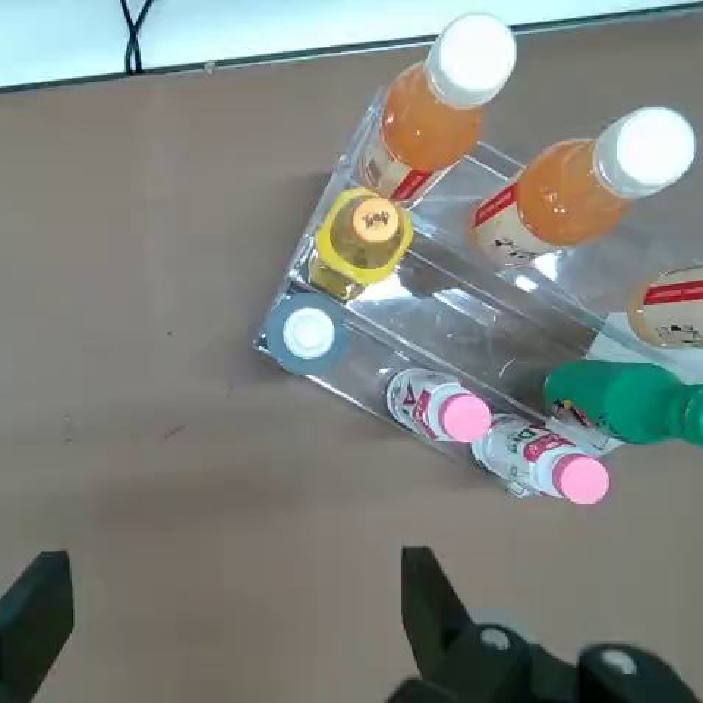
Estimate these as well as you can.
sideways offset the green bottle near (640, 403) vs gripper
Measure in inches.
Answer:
Best guess: 11.1 in right.
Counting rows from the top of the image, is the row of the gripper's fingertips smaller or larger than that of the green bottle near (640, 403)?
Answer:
The row number is larger for the gripper's fingertips.
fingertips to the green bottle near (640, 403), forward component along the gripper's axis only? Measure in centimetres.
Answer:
26.5 cm ahead.
